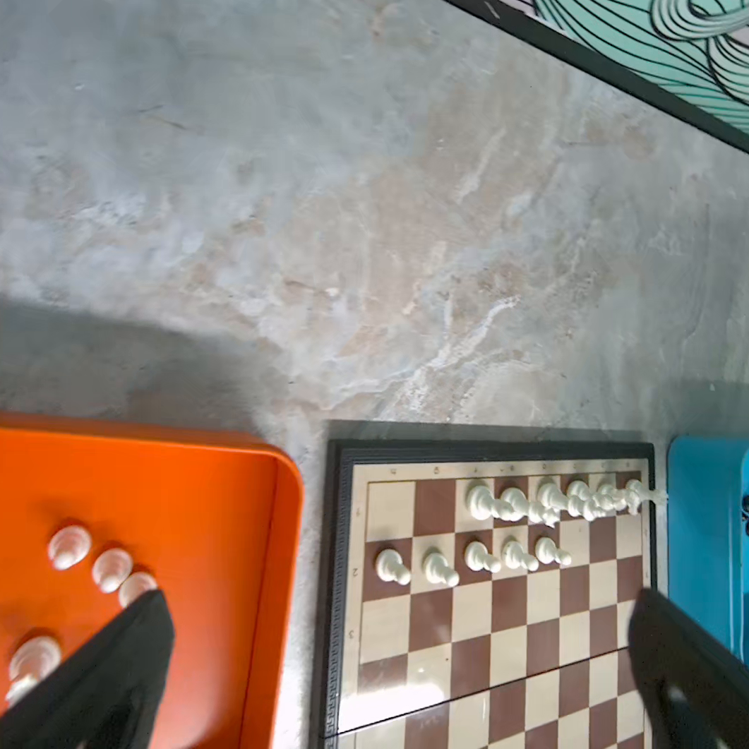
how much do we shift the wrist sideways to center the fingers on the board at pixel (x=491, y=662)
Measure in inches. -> 2.4 inches to the right
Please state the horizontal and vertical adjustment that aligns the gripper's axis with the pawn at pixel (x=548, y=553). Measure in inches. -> 4.1 inches to the right, 7.2 inches down
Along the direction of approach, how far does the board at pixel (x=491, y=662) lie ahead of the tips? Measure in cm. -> 12.7 centimeters
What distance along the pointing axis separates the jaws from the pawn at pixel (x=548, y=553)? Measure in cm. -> 16.8 centimeters
